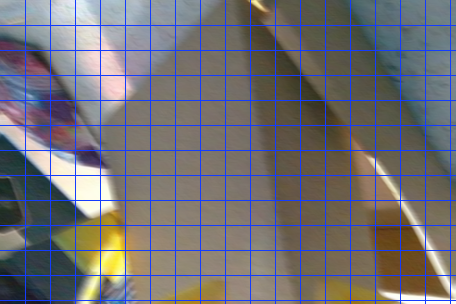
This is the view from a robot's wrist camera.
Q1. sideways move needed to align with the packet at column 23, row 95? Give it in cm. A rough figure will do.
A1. 23 to the left

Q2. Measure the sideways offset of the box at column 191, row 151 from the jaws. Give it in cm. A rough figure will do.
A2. 3 to the left

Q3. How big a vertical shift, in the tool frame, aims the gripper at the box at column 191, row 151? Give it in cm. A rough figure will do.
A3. 1 up

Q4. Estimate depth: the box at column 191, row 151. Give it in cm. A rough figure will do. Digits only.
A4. 15

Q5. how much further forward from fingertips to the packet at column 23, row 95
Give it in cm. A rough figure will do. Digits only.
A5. 26

